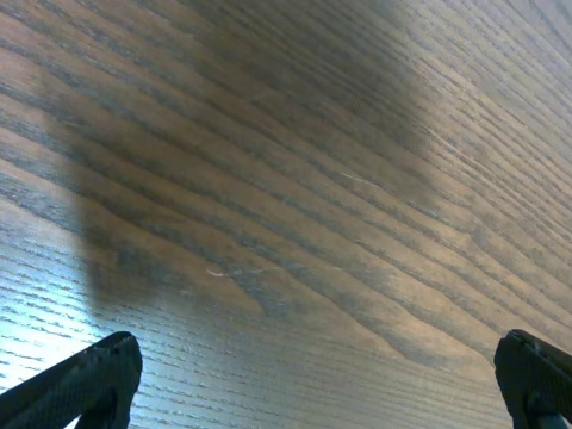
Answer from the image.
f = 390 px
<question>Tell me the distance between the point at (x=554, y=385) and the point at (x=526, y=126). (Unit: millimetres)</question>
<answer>about 175 millimetres</answer>
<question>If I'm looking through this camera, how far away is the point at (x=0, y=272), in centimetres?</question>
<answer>about 13.6 centimetres</answer>
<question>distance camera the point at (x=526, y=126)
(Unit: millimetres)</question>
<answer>about 202 millimetres</answer>
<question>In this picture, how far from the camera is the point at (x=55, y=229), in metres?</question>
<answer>about 0.140 metres</answer>
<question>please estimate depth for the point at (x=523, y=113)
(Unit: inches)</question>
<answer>about 7.9 inches</answer>
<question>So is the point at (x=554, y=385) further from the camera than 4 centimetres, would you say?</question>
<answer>yes</answer>
